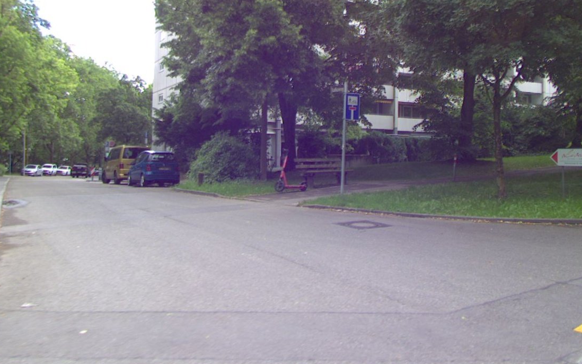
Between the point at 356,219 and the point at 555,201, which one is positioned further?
the point at 555,201

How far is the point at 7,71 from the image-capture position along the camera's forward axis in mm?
30977

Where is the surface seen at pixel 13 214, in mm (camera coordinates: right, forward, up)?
(-5923, 10986, -658)

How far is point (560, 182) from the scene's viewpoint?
15.8m

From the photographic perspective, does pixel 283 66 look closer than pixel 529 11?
No

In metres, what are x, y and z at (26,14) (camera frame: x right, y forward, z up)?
(-21.84, 41.17, 13.29)

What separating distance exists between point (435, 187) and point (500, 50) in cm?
481

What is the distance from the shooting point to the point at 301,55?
17412 mm

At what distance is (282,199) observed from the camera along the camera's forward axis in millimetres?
13604

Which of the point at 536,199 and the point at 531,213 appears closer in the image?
the point at 531,213

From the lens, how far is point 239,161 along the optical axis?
2075 cm

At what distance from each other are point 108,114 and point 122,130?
5.92 meters

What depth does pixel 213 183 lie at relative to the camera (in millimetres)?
19405

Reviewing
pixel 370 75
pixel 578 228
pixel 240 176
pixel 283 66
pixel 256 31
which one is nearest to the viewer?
pixel 578 228

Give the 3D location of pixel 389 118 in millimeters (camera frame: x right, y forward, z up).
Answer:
(8689, 46923, 5501)

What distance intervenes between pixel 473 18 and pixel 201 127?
20.0m

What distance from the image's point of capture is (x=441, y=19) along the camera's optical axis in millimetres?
12641

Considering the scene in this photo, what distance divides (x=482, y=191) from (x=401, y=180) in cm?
428

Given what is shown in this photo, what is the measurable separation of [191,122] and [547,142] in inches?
1113

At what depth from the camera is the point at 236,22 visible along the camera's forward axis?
681 inches

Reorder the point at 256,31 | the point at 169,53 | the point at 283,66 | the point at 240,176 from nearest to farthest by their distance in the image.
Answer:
the point at 256,31 < the point at 283,66 < the point at 240,176 < the point at 169,53

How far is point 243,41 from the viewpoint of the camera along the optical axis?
16606 millimetres

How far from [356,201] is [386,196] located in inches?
57.7
